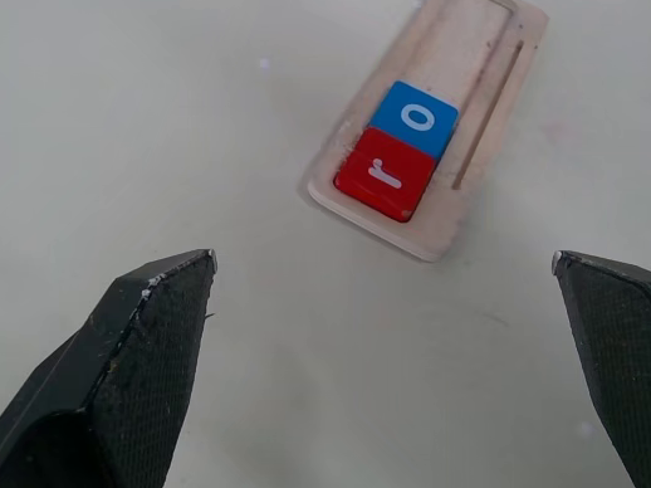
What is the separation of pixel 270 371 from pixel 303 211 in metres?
0.06

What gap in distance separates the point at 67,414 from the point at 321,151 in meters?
0.16

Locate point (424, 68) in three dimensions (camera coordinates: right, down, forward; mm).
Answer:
(46, -83, 230)

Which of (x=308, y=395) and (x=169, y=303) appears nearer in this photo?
(x=169, y=303)

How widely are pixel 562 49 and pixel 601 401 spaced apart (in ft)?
0.75

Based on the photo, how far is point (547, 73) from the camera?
0.24 meters

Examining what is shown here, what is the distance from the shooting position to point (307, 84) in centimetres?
21.5

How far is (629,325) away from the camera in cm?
7.5

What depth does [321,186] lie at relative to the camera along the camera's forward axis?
7.38 inches

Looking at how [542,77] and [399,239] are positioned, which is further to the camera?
[542,77]

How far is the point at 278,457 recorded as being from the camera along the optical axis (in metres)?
0.14

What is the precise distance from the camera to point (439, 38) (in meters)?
0.24

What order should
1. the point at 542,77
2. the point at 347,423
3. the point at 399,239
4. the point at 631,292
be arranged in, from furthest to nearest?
the point at 542,77 → the point at 399,239 → the point at 347,423 → the point at 631,292

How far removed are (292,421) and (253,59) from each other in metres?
0.15

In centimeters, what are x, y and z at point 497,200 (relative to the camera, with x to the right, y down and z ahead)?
(7.0, -1.8, 20.1)

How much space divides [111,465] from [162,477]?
0.051 ft

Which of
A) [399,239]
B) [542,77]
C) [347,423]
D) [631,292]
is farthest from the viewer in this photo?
[542,77]

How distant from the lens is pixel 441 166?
203mm

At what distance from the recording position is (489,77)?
235 millimetres

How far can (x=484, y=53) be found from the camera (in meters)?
0.24

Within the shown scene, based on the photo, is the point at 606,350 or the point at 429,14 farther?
the point at 429,14

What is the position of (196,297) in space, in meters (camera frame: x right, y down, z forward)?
(-0.024, 0.010, 0.093)

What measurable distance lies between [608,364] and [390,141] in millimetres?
131
